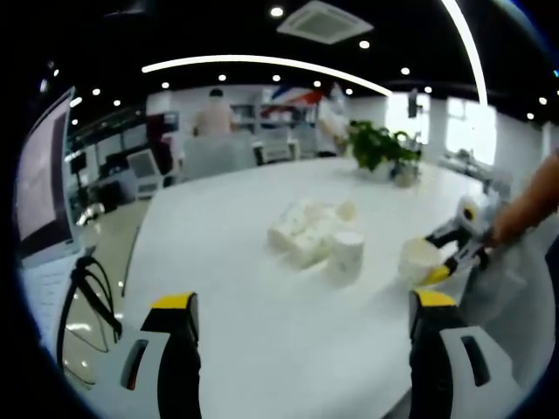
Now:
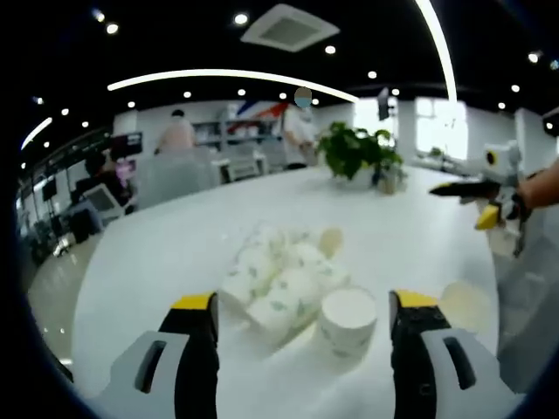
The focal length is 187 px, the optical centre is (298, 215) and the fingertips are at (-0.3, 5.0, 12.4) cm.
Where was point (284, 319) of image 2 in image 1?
[312, 246]
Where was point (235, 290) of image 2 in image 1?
[283, 231]
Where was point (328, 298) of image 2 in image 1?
[339, 232]
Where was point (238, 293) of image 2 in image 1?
[284, 233]
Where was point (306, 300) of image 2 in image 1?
[326, 238]
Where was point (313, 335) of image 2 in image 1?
[326, 265]
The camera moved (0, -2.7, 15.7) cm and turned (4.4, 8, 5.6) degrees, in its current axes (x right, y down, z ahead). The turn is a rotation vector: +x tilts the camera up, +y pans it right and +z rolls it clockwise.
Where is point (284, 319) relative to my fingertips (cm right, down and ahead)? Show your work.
In image 1: (312, 246)
Lens distortion: too large to triangulate
Estimated depth ≈ 17.4 cm
Right of the camera ≈ -1.5 cm
Down from the camera ≈ 10.9 cm
From the fingertips = (right, down, depth) - fingertips = (-1.5, 10.9, 17.4) - (-0.3, 5.0, 12.4) = (-1.2, 5.9, 5.0) cm
Between the fingers? no
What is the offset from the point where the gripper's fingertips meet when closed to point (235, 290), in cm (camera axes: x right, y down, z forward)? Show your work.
In image 1: (283, 231)
Lens distortion: too large to triangulate
Estimated depth ≈ 20.9 cm
Right of the camera ≈ -7.9 cm
Down from the camera ≈ 9.3 cm
From the fingertips = (right, down, depth) - fingertips = (-7.9, 9.3, 20.9) - (-0.3, 5.0, 12.4) = (-7.6, 4.3, 8.5) cm
Between the fingers? no
